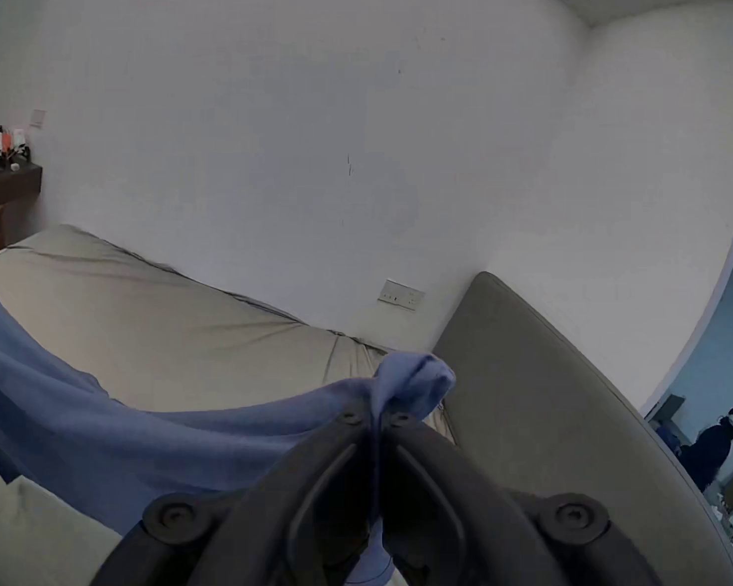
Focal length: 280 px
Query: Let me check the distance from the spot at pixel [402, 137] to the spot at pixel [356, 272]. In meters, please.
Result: approx. 0.539 meters
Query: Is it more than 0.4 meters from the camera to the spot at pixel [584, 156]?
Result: yes
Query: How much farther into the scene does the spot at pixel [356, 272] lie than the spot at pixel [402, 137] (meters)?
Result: approx. 0.216 meters
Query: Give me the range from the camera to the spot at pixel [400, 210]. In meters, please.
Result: approx. 1.014 meters
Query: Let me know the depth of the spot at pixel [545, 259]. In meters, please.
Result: approx. 0.837 meters
